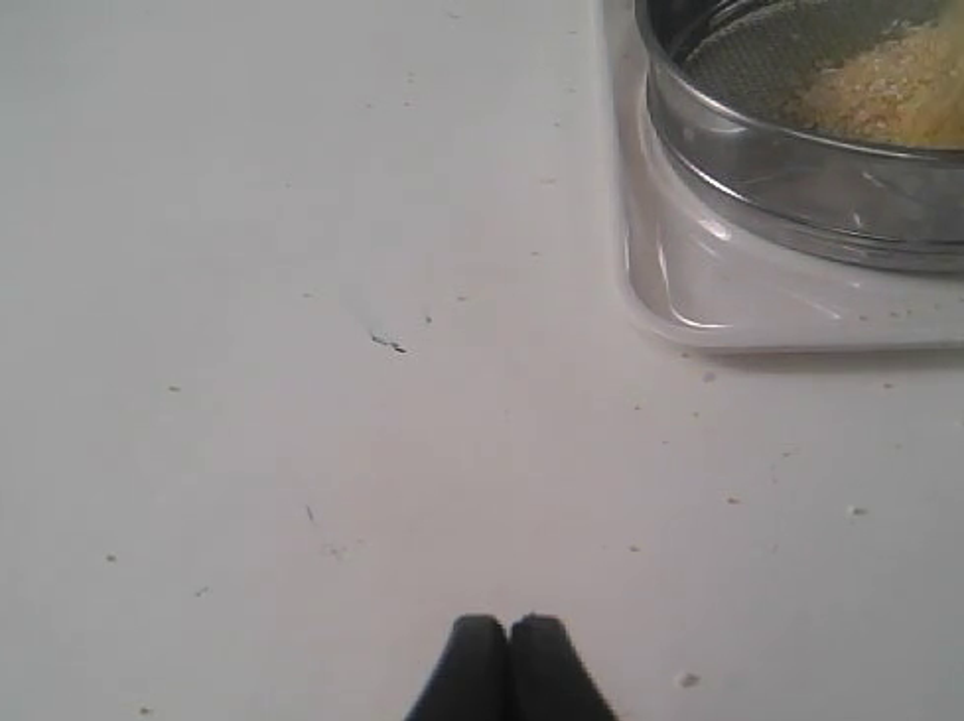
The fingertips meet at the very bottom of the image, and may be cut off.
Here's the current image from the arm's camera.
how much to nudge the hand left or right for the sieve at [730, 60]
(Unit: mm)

99 right

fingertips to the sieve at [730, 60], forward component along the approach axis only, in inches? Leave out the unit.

13.5

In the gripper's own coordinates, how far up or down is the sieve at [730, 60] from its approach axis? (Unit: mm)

73 up

